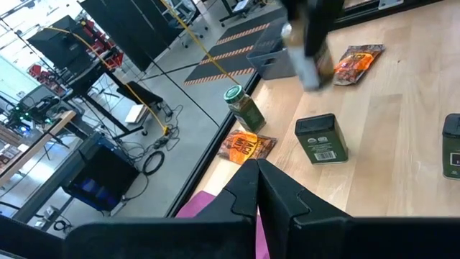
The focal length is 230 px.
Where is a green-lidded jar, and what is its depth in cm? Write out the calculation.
Position in the image: (241, 104)
Edges: (229, 88), (259, 129)
Span in pixels = √((259 - 229)² + (129 - 88)²) = 51 px
True span ≈ 11.4 cm
Distance = focal length · true span / span in pixels = 230 · 11.4 / 51 = 51.4 cm
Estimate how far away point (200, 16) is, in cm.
577.4
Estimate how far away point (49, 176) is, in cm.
210.0
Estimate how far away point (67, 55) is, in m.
2.577
